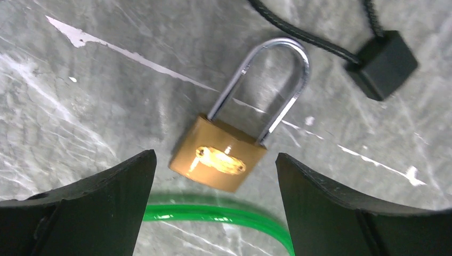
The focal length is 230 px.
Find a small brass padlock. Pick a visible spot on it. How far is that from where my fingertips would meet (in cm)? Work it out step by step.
Where the fingertips would meet: pixel (215, 156), depth ≈ 14.9 cm
Small brass padlock: pixel (218, 154), depth ≈ 15.8 cm
Ahead = object depth - fingertip depth = 15.8 - 14.9 = 0.9 cm
Right of the fingertips ≈ 0.2 cm
Down from the fingertips ≈ 0.0 cm
Distance = √(ahead² + right² + down²) = √(0.9² + 0.2² + 0.0²) = 0.9 cm
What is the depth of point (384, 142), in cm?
19.3
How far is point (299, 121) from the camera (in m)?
0.17
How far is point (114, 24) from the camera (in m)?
0.13
